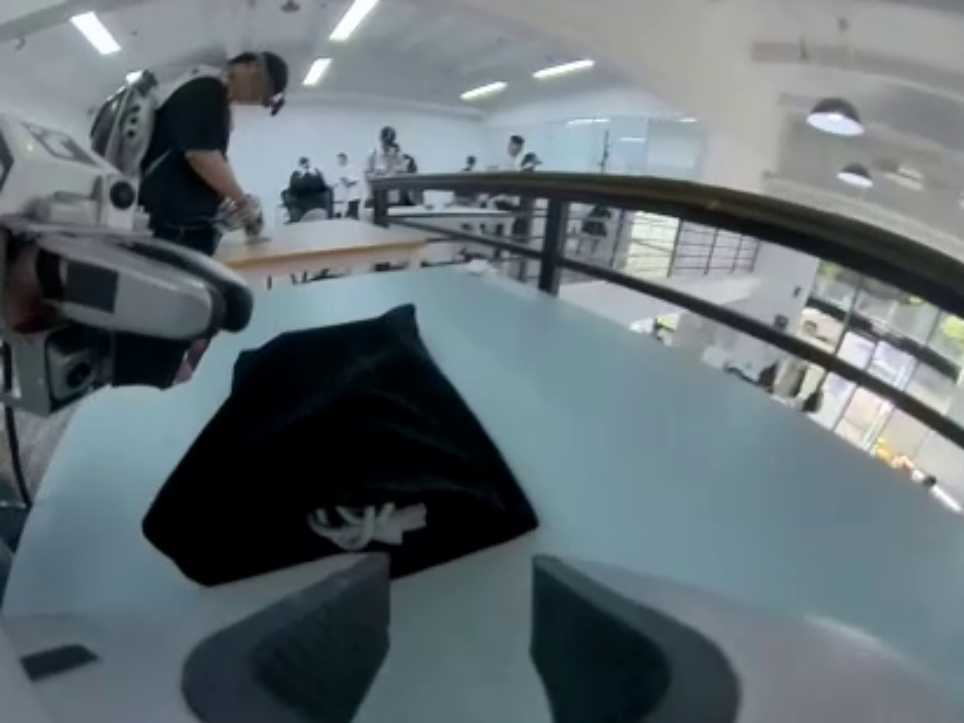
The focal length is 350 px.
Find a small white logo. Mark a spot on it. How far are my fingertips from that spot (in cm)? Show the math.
Where the fingertips would meet: pixel (439, 547), depth ≈ 10.7 cm
Small white logo: pixel (363, 520), depth ≈ 21.5 cm
Forward = object depth - fingertip depth = 21.5 - 10.7 = 10.8 cm
Right of the fingertips ≈ -5.6 cm
Down from the fingertips ≈ 3.7 cm
Total distance = sqrt(forward^2 + right^2 + down^2) = sqrt(10.8^2 + (-5.6)^2 + 3.7^2) = 12.7 cm
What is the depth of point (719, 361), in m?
7.235
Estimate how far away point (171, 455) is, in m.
0.275
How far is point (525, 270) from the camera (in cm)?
305.0
